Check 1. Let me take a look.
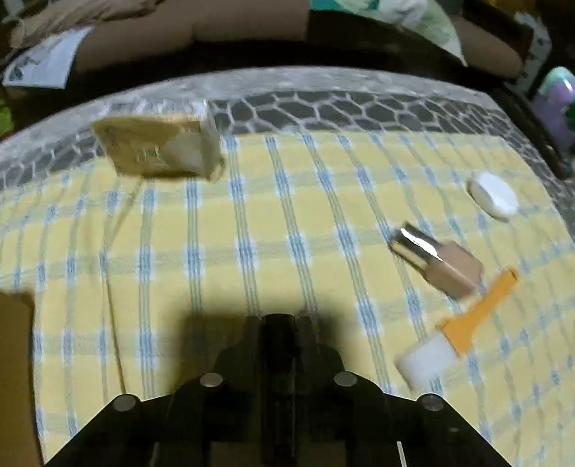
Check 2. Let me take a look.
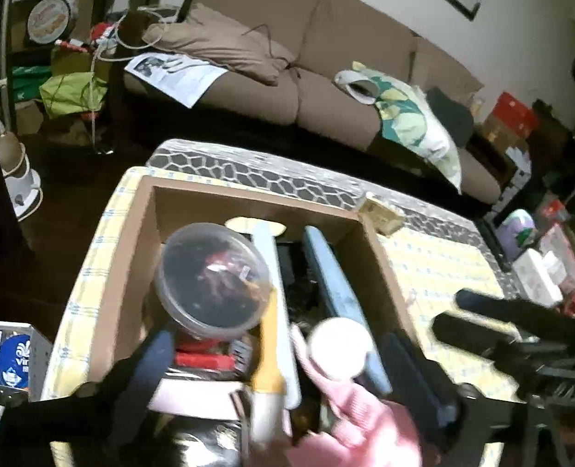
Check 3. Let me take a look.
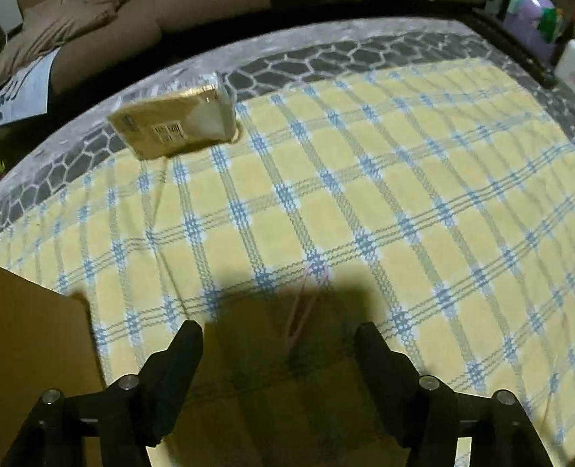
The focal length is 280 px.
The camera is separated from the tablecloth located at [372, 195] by 16cm.
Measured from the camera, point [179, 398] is 8cm away.
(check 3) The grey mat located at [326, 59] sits 24cm from the camera.
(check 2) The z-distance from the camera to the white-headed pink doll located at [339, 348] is 19cm.
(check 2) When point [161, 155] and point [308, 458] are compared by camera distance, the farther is point [161, 155].
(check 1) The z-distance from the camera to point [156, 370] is 12cm.
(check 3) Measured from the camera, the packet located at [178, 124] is 16cm away.
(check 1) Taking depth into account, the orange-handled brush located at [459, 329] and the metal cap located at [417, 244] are 6cm apart.
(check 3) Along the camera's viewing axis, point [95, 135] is 22cm out.
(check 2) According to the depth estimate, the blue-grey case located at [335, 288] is 24cm from the camera.
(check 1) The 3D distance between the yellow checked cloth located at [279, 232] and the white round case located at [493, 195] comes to 17cm.
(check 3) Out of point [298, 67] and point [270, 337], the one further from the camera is point [298, 67].
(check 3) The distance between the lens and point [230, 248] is 16cm.
